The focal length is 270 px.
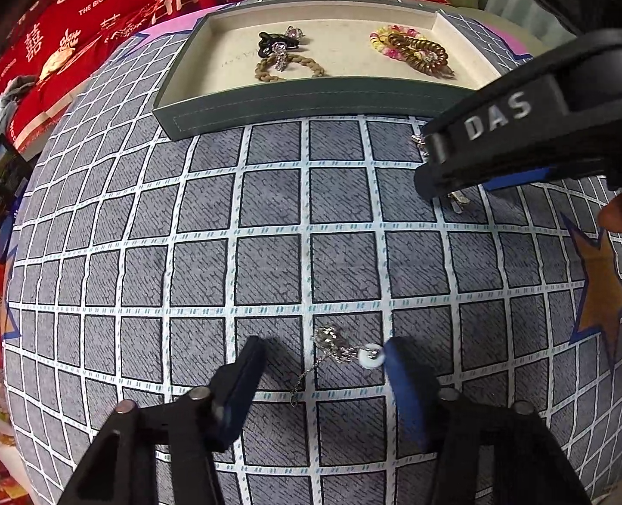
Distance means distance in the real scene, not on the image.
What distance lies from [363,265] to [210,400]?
0.284ft

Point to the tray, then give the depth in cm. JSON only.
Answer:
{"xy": [313, 100], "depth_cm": 14.7}

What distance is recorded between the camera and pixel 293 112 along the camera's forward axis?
0.152 metres

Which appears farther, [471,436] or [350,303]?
[350,303]

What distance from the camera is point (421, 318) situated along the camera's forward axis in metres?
0.113

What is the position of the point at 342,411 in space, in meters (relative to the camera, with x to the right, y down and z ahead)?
(0.013, 0.069, 0.101)

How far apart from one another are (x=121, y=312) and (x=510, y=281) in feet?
0.714

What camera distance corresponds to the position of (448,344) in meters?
0.108

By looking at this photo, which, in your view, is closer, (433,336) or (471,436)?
(471,436)

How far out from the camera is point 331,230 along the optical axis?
0.128m

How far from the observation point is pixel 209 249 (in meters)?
0.127

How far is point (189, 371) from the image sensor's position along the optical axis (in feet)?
0.357

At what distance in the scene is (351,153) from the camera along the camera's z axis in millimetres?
143

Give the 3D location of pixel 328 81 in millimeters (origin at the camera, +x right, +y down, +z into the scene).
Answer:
(9, -102, 135)

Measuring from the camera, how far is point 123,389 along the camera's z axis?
105 mm

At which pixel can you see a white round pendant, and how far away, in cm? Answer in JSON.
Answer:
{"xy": [369, 357], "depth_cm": 10.8}

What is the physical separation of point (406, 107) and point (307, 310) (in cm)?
15.0

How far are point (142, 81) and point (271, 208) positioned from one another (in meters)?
0.236

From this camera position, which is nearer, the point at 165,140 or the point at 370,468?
the point at 370,468
